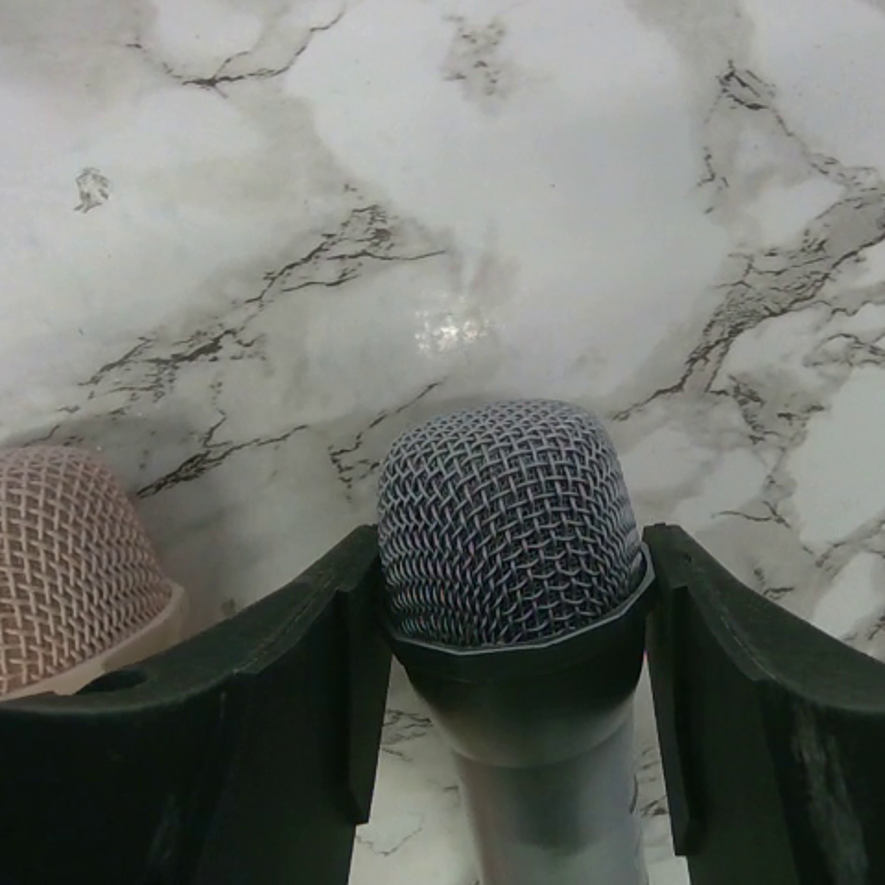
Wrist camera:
| gap fingertips the microphone seen at 517,563 | 4.2 cm. |
